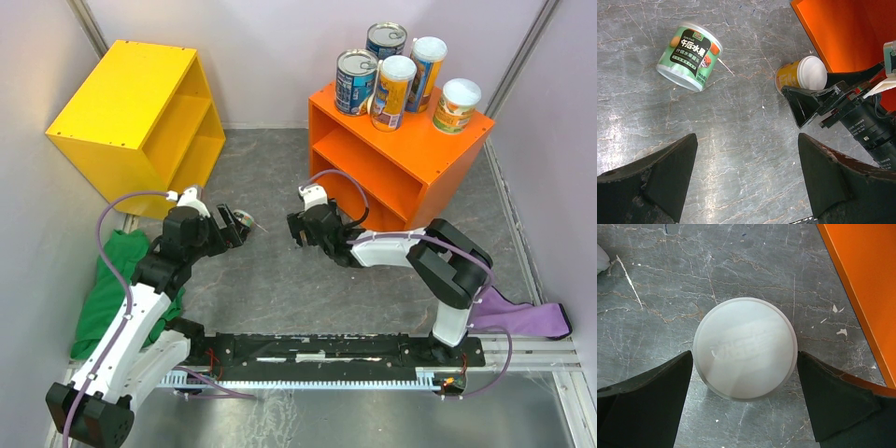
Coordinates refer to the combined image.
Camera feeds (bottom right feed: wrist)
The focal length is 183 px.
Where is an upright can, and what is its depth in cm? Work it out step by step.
Pixel: (745, 347)
Edge pixels: (692, 355), (796, 342)
Span in pixels = √((796 - 692)² + (355 - 342)²) = 105 px
Actual span ≈ 6.5 cm
Distance from the camera = focal length × actual span / span in pixels = 183 × 6.5 / 105 = 11.3 cm
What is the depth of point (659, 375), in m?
0.095
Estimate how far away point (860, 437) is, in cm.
7.1
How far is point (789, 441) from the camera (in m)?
0.176
